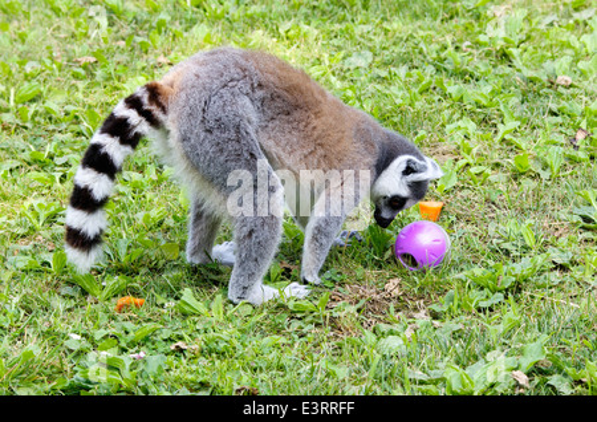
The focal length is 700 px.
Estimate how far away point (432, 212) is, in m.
5.121
